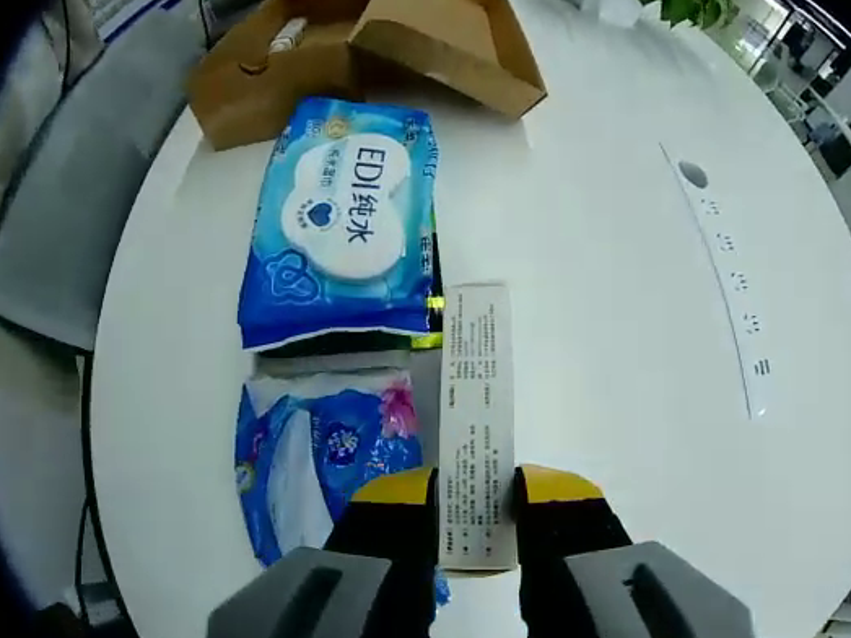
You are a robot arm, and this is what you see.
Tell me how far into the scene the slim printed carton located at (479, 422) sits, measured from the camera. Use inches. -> About 4.7 in.
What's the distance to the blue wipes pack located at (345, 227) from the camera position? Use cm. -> Its depth is about 17.3 cm.
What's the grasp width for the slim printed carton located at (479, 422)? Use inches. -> It's about 1.0 in across.
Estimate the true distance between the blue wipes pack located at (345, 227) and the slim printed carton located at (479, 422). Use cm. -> About 12.5 cm, straight-line.
